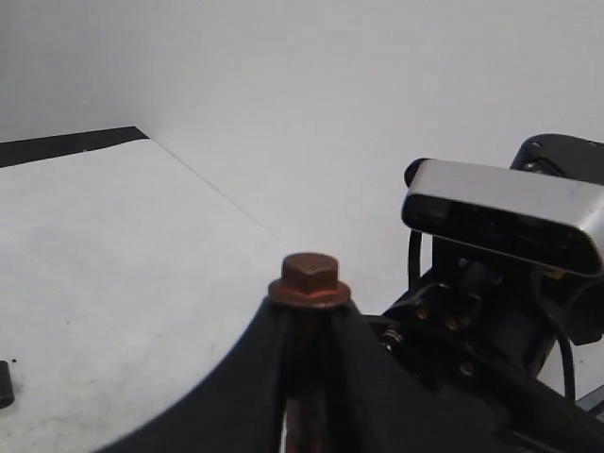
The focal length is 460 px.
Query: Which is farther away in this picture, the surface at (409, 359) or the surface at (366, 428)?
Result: surface at (409, 359)
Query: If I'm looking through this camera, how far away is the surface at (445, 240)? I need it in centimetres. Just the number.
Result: 20
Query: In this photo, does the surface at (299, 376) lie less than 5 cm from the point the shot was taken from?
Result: No.
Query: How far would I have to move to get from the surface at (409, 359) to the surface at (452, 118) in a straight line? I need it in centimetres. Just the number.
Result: 52
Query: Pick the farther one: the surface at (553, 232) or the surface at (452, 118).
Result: surface at (452, 118)
